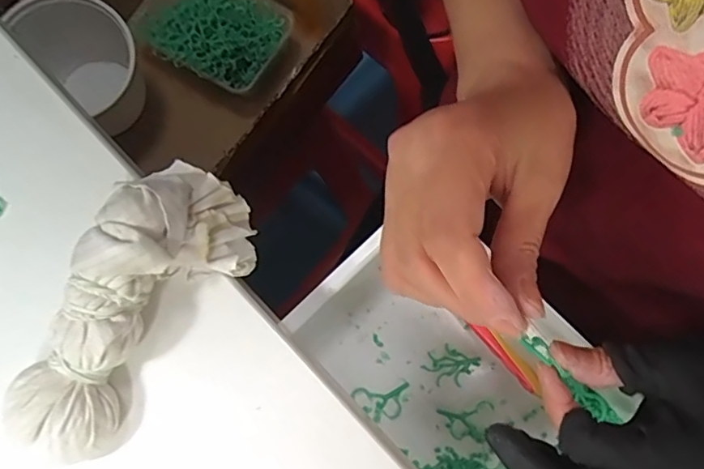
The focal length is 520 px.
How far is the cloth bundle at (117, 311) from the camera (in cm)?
25.2
